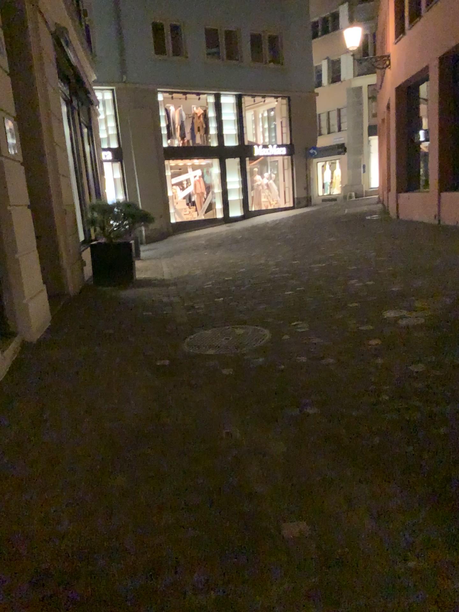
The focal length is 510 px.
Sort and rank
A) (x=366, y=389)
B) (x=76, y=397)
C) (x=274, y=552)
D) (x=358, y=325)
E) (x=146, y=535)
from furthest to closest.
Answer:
1. (x=358, y=325)
2. (x=76, y=397)
3. (x=366, y=389)
4. (x=146, y=535)
5. (x=274, y=552)

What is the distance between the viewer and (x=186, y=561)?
168 centimetres

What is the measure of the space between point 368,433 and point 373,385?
53 cm

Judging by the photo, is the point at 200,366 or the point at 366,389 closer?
the point at 366,389

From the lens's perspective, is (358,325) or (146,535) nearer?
(146,535)

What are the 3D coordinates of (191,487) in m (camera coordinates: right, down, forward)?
(-0.15, 0.77, 2.08)

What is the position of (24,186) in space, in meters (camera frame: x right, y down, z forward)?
(-1.69, -0.93, 4.20)

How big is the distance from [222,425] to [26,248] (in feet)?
8.17

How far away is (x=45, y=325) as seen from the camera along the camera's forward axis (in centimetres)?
437

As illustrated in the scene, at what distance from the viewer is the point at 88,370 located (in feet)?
11.1

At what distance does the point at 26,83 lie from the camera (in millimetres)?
4320

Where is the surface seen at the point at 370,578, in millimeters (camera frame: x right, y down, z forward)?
(436, 858, 1558)

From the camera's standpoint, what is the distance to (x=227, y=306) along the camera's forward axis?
4.88m

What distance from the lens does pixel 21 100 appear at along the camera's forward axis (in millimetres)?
4219

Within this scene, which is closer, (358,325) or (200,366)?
(200,366)

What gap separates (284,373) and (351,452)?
1.00 meters

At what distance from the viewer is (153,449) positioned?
7.81ft

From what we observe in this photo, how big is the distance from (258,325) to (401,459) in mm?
2186

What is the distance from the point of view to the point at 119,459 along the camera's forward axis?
2305mm

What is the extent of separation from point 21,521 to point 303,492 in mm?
1070

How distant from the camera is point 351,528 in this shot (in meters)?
1.76

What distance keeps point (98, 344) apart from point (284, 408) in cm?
184

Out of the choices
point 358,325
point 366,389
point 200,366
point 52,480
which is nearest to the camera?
point 52,480
